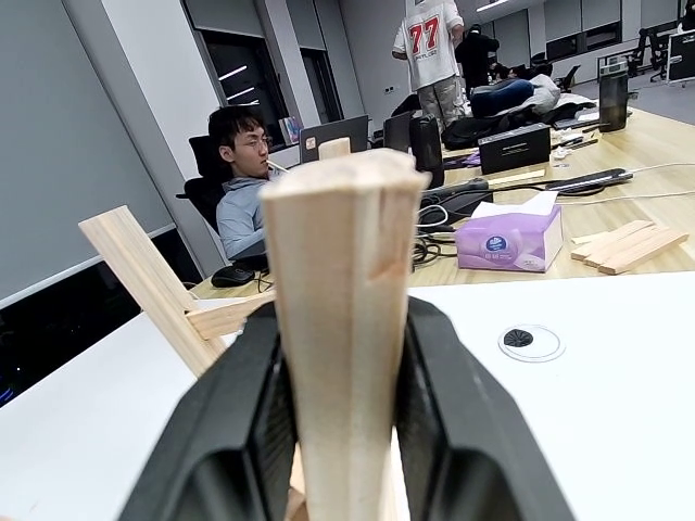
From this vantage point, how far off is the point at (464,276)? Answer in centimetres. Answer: 48.2
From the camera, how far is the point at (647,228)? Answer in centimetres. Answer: 44.5
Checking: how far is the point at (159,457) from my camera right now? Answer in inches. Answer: 2.0
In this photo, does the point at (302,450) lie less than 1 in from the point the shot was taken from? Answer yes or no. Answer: no
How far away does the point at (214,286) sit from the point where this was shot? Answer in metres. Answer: 0.753
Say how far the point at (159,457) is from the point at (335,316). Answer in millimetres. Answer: 36
